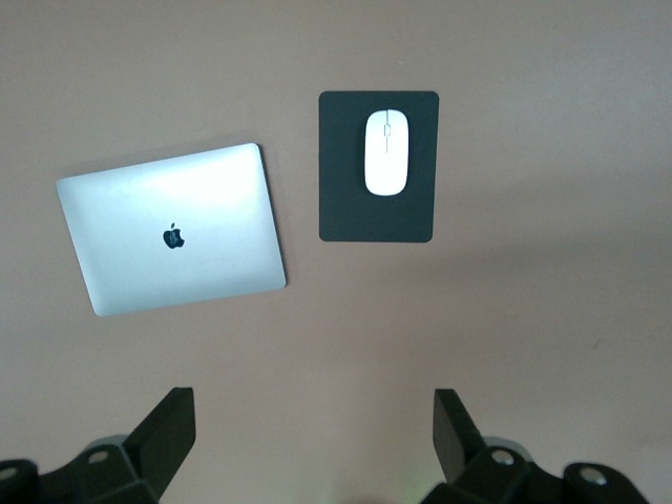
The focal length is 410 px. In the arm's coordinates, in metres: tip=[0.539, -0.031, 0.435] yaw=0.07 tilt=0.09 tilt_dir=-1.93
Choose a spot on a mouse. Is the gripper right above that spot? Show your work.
Mouse: at (385, 144)
Where the gripper would land: (343, 249)
Error right in the image: about 0.061 m
Error up in the image: about 0.146 m
Image right, in the arm's axes = (cos(yaw), sin(yaw)) = (cos(0.07), sin(0.07)) = (0.998, 0.070)
Image up, in the arm's axes = (-sin(yaw), cos(yaw)) = (-0.070, 0.998)
Move = error right * image right + error up * image up = 0.061 * (0.998, 0.070) + 0.146 * (-0.070, 0.998) = (0.051, 0.150) m
Goal = tip + move = (0.539, -0.031) + (0.051, 0.150) = (0.590, 0.119) m
Length of the move = sqrt(0.051^2 + 0.150^2) = 0.158 m
Lined up (within 0.02 m)? 0.158 >= 0.02, so no
